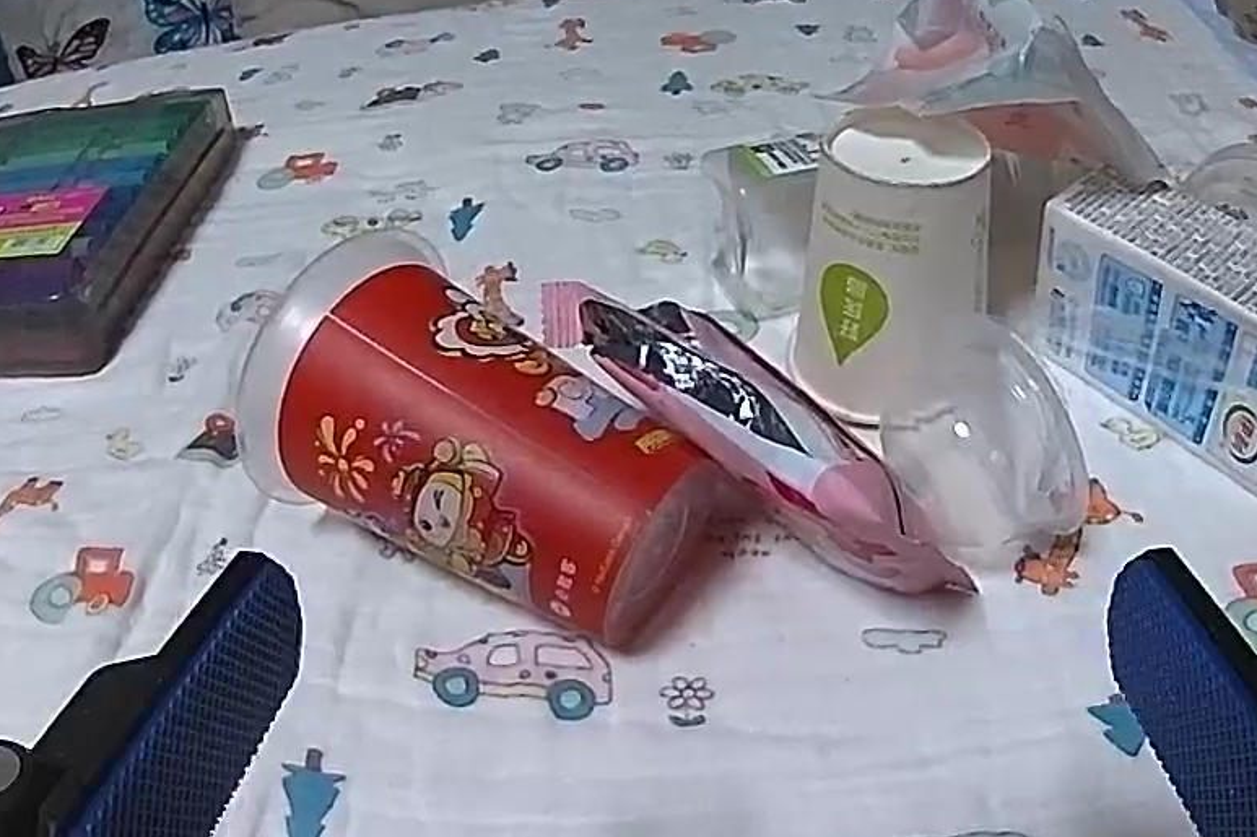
### Loading items starting from the right side of the image, is the pink wrapper loaded before or after the red printed cup seen at 488,459?
before

### If you traced a finger across the picture starting from its right side, would it hit the upturned paper cup seen at 887,264 after the red printed cup seen at 488,459?
no

### Suppose the photo is turned upside down. Does the red printed cup seen at 488,459 end up nearer the top than the upturned paper cup seen at 887,264?
yes

